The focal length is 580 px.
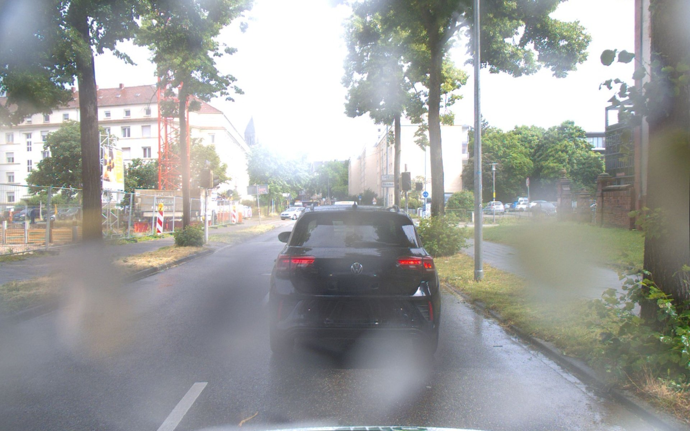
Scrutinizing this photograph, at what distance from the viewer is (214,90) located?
18.1 m

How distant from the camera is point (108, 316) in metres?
12.7

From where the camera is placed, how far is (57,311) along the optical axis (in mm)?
9508

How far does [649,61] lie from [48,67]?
10.6 meters

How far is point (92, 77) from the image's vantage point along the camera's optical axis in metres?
12.9

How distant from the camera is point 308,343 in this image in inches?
209

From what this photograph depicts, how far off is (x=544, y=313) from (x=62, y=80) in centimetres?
947

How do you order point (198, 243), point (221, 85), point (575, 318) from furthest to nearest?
point (198, 243) > point (221, 85) > point (575, 318)

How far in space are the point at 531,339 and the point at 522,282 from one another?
171 inches

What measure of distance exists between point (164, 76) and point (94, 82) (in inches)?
230

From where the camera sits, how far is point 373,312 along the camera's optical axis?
5429 millimetres

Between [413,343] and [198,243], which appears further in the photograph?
[198,243]

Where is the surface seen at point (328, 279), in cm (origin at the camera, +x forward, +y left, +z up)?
(543, 20, -61)

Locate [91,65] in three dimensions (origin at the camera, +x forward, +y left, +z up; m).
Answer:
(12.89, 5.75, 3.10)

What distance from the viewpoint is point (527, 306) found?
8.54m

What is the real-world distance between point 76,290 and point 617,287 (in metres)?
9.13

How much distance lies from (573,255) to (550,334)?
396 inches

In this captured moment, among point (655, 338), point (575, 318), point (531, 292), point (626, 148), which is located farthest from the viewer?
point (531, 292)

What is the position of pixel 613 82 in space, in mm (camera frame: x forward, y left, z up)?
(5319, -2407, 1135)

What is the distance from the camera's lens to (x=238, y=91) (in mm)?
18217

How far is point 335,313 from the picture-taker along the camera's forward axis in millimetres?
5318

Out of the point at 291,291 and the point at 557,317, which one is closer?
the point at 291,291
